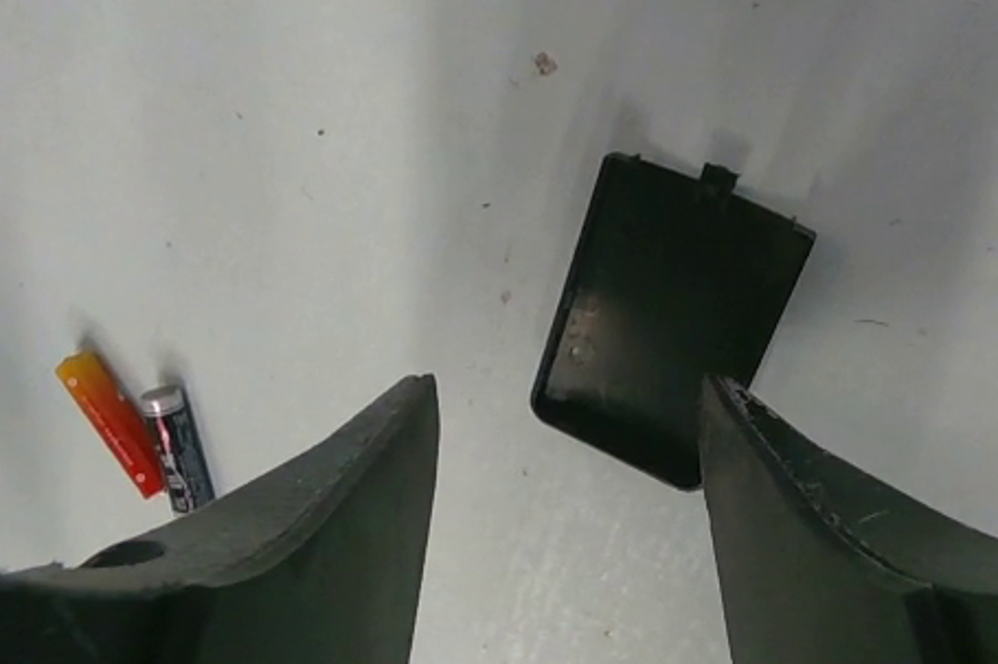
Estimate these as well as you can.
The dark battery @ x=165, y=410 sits 125 millimeters from the gripper's fingertips.
